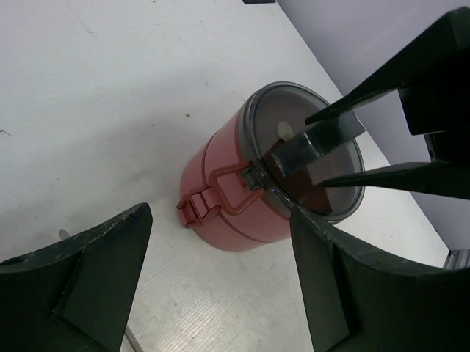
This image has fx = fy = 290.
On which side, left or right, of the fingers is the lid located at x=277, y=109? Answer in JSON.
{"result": "right"}
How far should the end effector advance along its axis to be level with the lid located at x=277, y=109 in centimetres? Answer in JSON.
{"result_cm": 12.9}
